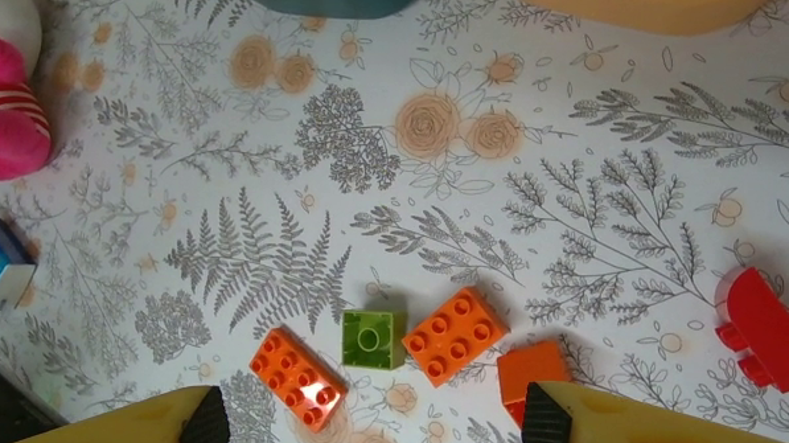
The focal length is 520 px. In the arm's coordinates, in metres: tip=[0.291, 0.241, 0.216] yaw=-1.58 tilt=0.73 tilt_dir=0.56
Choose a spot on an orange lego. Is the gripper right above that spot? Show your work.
Orange lego: pixel (457, 335)
Going straight down, the gripper lands at: (537, 331)
Offset right in the picture ≈ -0.038 m
Offset up in the picture ≈ -0.001 m
Picture right, in the arm's axes = (cos(yaw), sin(yaw)) = (cos(-1.58), sin(-1.58)) = (-0.009, -1.000)
Picture up, in the arm's axes = (-sin(yaw), cos(yaw)) = (1.000, -0.009)
Move = offset right * picture right + offset up * picture up = -0.038 * (-0.009, -1.000) + (-0.001) * (1.000, -0.009) = (-0.001, 0.038) m
Target = tip + move = (0.291, 0.241) + (-0.001, 0.038) = (0.290, 0.279) m
Length of the move = sqrt((-0.001)^2 + 0.038^2) = 0.038 m
Lined up (within 0.02 m)? 0.038 >= 0.02, so no
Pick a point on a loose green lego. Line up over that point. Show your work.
Loose green lego: pixel (375, 337)
Going straight down, the gripper lands at: (537, 331)
Offset right in the picture ≈ -0.088 m
Offset up in the picture ≈ -0.004 m
Picture right, in the arm's axes = (cos(yaw), sin(yaw)) = (cos(-1.58), sin(-1.58)) = (-0.009, -1.000)
Picture up, in the arm's axes = (-sin(yaw), cos(yaw)) = (1.000, -0.009)
Move = offset right * picture right + offset up * picture up = -0.088 * (-0.009, -1.000) + (-0.004) * (1.000, -0.009) = (-0.003, 0.088) m
Target = tip + move = (0.291, 0.241) + (-0.003, 0.088) = (0.288, 0.329) m
Length of the move = sqrt((-0.003)^2 + 0.088^2) = 0.088 m
Lined up to begin with (within 0.02 m)? 0.088 >= 0.02, so no
